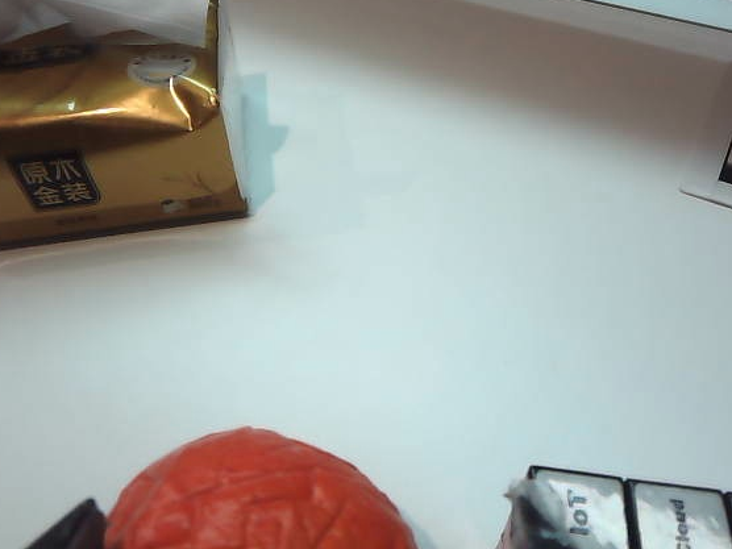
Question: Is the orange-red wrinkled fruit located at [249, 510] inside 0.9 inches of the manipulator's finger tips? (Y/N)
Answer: Y

